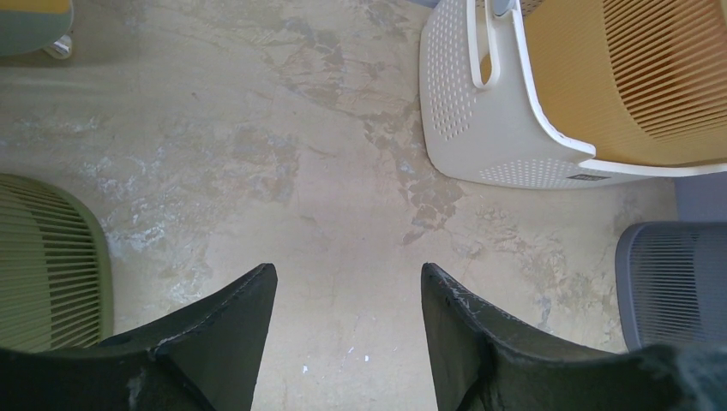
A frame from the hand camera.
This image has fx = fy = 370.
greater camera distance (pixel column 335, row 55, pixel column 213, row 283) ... pixel column 335, row 55
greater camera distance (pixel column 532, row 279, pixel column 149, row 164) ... pixel column 532, row 279
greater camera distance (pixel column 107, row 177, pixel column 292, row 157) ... pixel column 292, row 157
